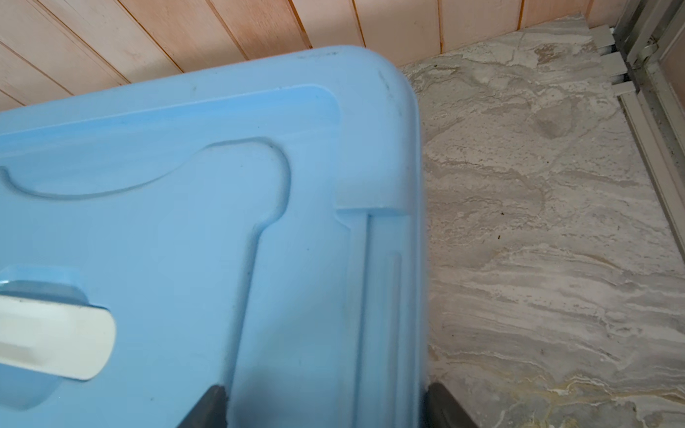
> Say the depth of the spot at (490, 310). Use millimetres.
248mm
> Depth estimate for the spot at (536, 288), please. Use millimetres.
244mm
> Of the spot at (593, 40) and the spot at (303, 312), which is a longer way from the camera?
the spot at (593, 40)
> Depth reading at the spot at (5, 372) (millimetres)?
134mm
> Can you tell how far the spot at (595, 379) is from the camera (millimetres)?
218mm
